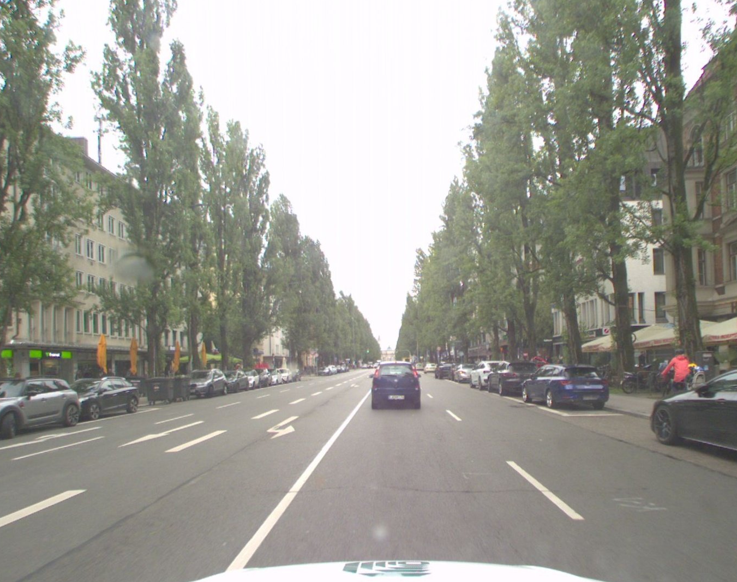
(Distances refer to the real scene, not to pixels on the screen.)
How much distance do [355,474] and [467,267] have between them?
34.1m

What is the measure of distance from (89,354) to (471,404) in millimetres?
33424

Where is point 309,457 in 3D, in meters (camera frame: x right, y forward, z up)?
(-0.95, 8.31, -2.67)

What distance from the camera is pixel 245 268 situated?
5708 centimetres

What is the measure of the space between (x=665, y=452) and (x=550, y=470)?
109 inches

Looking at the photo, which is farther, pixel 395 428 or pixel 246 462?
pixel 395 428

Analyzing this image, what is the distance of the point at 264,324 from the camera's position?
57.1 meters

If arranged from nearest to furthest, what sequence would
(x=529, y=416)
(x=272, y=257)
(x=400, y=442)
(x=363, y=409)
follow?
1. (x=400, y=442)
2. (x=529, y=416)
3. (x=363, y=409)
4. (x=272, y=257)

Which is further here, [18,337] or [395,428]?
[18,337]

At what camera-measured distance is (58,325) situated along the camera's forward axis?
37.8 meters

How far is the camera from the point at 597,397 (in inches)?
621

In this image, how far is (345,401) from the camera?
21.0 meters

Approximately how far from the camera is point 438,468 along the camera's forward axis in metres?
7.33

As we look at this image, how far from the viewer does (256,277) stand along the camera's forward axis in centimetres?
5777

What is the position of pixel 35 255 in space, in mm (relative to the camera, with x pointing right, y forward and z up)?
(-13507, 22160, 1324)

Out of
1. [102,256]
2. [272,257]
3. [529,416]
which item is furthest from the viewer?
[272,257]

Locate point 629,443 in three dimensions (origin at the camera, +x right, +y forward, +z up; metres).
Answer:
(4.79, 9.31, -2.75)

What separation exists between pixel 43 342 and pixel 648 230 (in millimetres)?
36841

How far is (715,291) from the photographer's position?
28137 mm

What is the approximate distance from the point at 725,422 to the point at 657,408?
201cm

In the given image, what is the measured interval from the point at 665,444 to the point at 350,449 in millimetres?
5664

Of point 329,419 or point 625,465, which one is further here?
point 329,419

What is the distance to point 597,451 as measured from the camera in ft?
27.8
